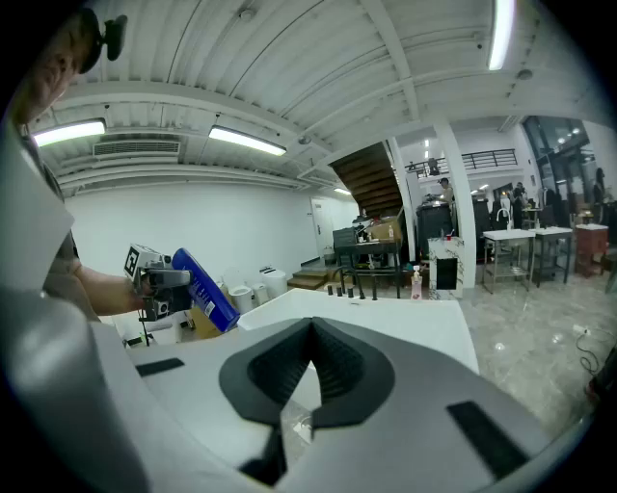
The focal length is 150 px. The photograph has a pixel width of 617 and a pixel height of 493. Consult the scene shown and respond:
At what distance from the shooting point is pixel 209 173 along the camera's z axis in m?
2.098

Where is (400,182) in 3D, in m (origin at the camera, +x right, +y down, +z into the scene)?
(1.580, -1.120, 2.193)

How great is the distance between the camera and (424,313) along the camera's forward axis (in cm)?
75.4

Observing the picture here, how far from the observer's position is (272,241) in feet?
11.365

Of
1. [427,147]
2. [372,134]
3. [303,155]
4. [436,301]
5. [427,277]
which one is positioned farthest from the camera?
[427,147]

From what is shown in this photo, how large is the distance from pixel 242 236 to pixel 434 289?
346.3 cm

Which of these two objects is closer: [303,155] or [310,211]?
[303,155]

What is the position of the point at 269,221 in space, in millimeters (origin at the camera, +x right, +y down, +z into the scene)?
(-994, -593, 3441)

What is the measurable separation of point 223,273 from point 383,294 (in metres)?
2.787

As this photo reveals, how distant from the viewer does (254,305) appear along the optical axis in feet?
8.306

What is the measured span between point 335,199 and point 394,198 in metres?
2.573

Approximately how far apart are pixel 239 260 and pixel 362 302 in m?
2.576

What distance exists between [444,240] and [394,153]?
5.650 feet

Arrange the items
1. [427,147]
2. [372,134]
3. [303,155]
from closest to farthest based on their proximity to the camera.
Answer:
1. [372,134]
2. [303,155]
3. [427,147]

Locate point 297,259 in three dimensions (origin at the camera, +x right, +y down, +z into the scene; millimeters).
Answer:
(-360, 372, 4041)

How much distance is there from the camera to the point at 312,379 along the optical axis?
58.7 centimetres

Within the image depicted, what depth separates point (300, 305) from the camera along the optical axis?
147.0cm

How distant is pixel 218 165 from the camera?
2.496 meters

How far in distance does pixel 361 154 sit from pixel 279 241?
2831 millimetres

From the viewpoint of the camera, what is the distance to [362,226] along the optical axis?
316.2 cm

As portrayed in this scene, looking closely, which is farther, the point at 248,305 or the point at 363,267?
the point at 363,267

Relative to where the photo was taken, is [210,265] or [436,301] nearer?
[436,301]

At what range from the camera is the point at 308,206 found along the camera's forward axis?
14.914ft
